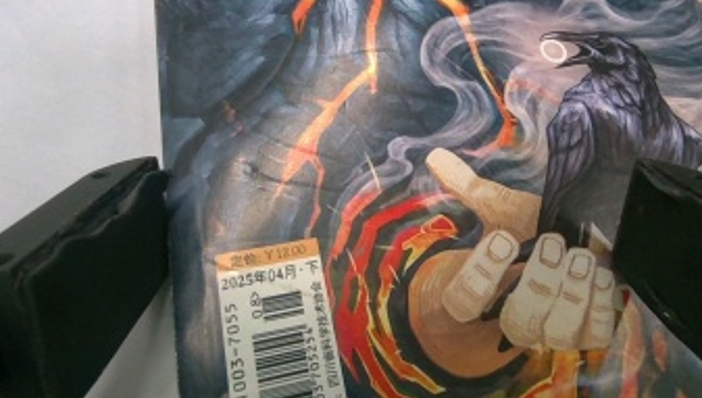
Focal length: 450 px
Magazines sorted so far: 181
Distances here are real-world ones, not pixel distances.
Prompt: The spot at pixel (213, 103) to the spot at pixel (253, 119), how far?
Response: 0.9 centimetres.

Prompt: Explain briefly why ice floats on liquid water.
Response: Ice floats because water expands as it freezes, making ice less dense than liquid water.

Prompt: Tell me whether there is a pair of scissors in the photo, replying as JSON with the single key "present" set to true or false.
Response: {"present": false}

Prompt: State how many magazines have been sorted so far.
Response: So far, 181 magazines have been sorted.

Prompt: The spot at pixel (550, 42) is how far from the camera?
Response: 10.3 centimetres.

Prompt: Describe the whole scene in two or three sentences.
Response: A glossy printed cover fills most of the view, with artwork of a dark bird holding a pale ring in its beak, a hand, wisps of smoke and glowing orange cracks. A barcode label with an orange strip is near the bottom, and black gripper jaws reach in from the left and right. A plain, pale surface is visible on the left.

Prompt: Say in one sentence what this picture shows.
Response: A glossy illustrated magazine cover with a black bird and a painted hand sits between two black gripper jaws.

